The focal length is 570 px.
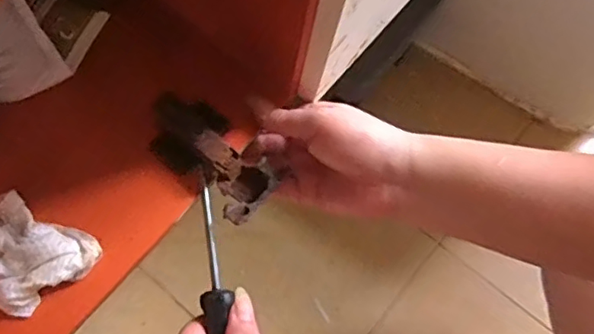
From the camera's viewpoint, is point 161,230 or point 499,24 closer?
point 161,230

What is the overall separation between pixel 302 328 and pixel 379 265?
0.138 m

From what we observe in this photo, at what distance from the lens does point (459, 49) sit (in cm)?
94.1

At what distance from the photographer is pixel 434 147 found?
37.5 centimetres

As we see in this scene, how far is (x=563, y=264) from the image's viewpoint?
1.248 feet

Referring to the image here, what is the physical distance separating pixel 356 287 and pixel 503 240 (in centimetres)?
45.3

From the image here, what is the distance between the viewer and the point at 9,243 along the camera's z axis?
0.340 m

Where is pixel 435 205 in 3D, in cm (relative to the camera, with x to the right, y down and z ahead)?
(8.5, 2.4, 38.2)

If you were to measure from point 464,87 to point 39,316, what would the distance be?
771mm

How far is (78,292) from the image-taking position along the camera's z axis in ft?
1.198

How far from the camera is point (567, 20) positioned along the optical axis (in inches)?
30.85

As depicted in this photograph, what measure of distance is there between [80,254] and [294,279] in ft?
1.623

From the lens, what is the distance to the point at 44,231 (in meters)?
0.346

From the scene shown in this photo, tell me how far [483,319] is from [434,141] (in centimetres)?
52.8

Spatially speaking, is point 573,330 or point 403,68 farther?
point 403,68

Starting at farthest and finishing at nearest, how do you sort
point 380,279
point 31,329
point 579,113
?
point 579,113
point 380,279
point 31,329

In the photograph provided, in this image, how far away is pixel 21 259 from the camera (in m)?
0.339

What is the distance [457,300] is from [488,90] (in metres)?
0.344

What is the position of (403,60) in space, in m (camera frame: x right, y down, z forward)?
(0.167, -0.173, 0.956)

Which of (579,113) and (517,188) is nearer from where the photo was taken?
(517,188)

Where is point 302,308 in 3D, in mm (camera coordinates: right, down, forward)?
(5, 196, 807)

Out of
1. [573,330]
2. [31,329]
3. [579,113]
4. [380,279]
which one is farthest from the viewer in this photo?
[579,113]

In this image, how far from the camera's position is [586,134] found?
3.125 ft
